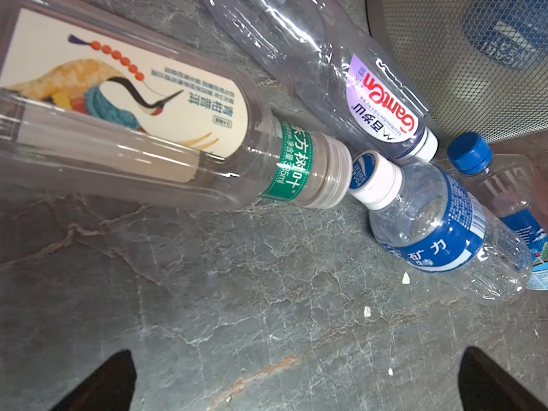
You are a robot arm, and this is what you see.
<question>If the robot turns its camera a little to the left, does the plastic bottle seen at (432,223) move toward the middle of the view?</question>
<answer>no</answer>
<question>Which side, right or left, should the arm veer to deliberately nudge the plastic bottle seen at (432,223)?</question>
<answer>right</answer>
